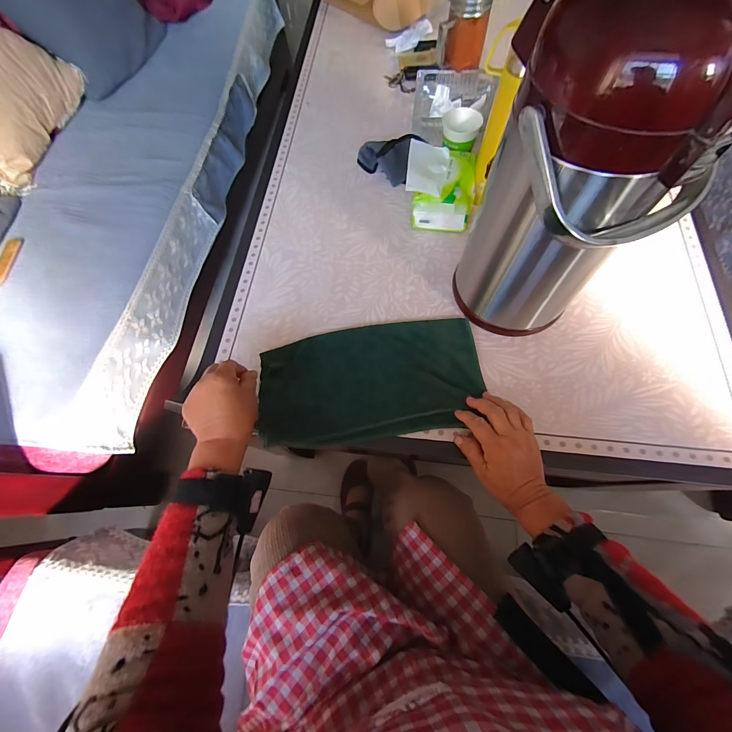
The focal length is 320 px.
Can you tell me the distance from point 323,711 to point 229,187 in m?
1.261

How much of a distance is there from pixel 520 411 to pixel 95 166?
1.233 m

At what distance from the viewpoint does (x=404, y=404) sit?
50.1cm

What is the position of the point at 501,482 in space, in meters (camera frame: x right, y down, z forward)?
(0.170, 0.146, 0.406)

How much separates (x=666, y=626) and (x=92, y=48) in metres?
1.717

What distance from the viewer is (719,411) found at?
0.485m

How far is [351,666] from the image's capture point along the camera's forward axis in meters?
0.389

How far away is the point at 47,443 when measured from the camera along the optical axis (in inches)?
23.76

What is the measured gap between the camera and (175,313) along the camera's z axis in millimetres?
835

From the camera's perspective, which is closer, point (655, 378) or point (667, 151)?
point (667, 151)

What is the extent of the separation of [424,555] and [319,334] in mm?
356

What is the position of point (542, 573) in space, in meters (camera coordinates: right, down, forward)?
(0.211, 0.249, 0.388)

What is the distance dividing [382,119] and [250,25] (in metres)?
0.869

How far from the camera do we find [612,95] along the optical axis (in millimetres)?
253

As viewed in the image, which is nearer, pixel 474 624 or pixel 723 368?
pixel 474 624

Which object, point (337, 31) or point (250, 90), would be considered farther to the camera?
point (250, 90)

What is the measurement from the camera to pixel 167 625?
25.7 cm

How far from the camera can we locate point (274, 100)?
153.6 centimetres

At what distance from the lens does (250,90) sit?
1.135 metres

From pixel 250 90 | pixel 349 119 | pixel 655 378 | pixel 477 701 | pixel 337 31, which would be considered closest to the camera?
pixel 477 701

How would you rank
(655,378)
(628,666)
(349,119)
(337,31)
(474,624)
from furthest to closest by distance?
(337,31)
(349,119)
(655,378)
(474,624)
(628,666)

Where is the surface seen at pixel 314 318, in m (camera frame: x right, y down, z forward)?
(-0.087, -0.082, 0.551)

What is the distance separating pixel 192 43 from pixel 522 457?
64.00 inches
